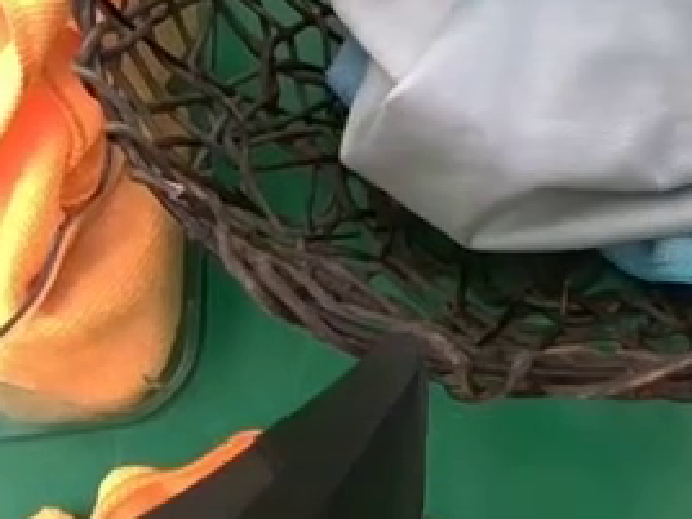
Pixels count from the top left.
The spot at (587, 344): more than 20 inches from the lens or not? (yes/no)
Answer: no
How far from the camera would you say the spot at (486, 262) is?
Answer: 11.6 inches
Which one is more distant from the lens: the spot at (623, 347) or the spot at (244, 24)?
Answer: the spot at (244, 24)
Give me the direct distance from the spot at (486, 262) to the spot at (197, 68).
Answer: 4.8 inches
What depth does the camera see the spot at (91, 1) at?
Answer: 10.1 inches
